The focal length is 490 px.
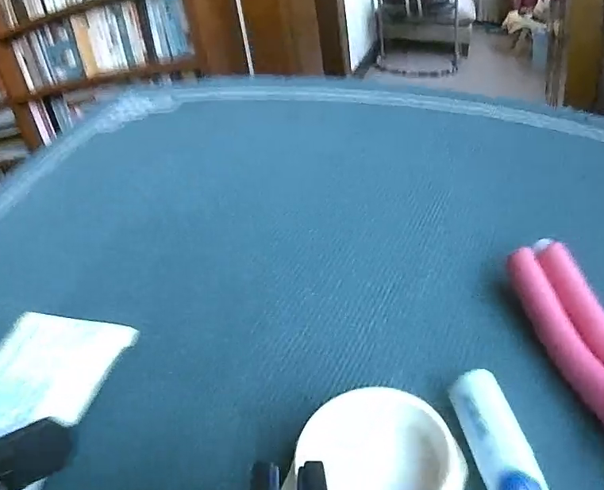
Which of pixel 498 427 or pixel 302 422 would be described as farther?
pixel 302 422

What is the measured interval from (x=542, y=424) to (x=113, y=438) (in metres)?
0.166

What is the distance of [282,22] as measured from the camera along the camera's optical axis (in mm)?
1304

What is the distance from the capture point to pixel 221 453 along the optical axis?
6.36 inches

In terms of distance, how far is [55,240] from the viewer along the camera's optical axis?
29.3cm

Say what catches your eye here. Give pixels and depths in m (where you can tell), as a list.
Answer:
- white tube (507,469): 0.128 m
- white ribbed plastic cup (376,473)

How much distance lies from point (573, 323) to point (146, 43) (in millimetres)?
1390

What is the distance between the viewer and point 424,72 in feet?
9.075

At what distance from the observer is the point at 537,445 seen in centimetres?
14.7

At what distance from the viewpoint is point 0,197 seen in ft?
1.205

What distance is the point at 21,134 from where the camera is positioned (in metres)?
1.590

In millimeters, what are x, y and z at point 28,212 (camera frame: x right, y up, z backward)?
(-207, 34, -334)

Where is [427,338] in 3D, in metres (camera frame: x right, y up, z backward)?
(0.051, -0.037, -0.192)

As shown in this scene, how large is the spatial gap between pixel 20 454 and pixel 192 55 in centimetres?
131.5

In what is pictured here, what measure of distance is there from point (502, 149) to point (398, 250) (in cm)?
12.9

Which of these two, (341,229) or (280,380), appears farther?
(341,229)

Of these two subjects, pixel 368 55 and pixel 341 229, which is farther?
pixel 368 55

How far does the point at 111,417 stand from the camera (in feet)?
0.588
